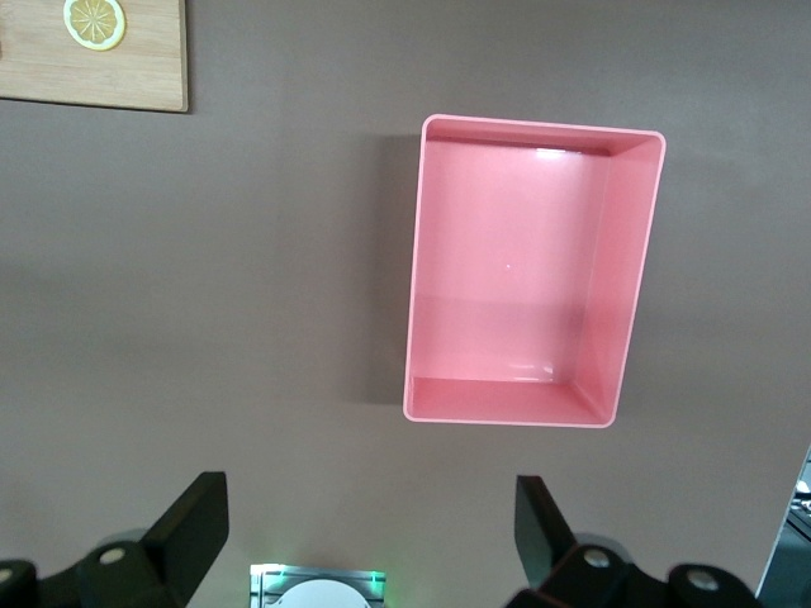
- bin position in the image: x=632, y=279
